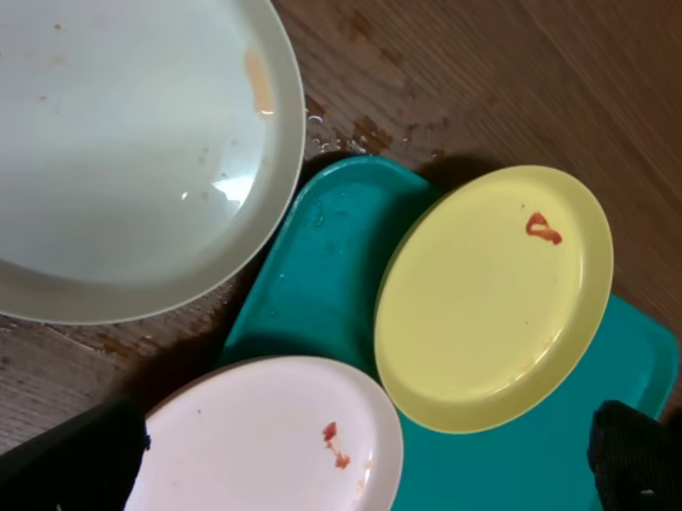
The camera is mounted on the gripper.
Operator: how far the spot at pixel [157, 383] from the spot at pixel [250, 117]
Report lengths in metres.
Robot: 0.147 meters
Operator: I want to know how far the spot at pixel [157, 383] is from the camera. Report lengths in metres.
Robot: 0.248 meters
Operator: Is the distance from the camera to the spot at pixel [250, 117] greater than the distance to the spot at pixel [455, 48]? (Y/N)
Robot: N
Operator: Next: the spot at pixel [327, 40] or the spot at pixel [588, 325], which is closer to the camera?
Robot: The spot at pixel [327, 40]
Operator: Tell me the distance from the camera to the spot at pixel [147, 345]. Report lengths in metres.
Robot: 0.242 meters
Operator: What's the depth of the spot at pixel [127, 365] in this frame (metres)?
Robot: 0.240 meters
